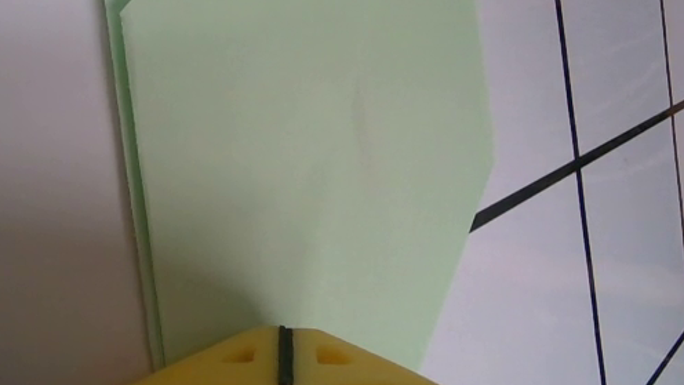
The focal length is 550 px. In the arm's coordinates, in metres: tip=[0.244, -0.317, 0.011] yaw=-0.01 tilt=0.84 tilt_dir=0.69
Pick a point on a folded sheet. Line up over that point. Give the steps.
Folded sheet: at (306, 100)
Spot straight below the gripper: (268, 350)
Error right in the image ~ 0.009 m
Error up in the image ~ 0.046 m
Image right, in the arm's axes = (cos(yaw), sin(yaw)) = (cos(-0.01), sin(-0.01)) = (1.000, -0.010)
Image up, in the arm's axes = (-sin(yaw), cos(yaw)) = (0.010, 1.000)
Move = error right * image right + error up * image up = 0.009 * (1.000, -0.010) + 0.046 * (0.010, 1.000) = (0.009, 0.046) m
New position = tip + move = (0.244, -0.317) + (0.009, 0.046) = (0.253, -0.271) m
Distance to move = sqrt(0.009**2 + 0.046**2) = 0.047 m
Already lined up (within 0.02 m)? 0.047 >= 0.02, so no
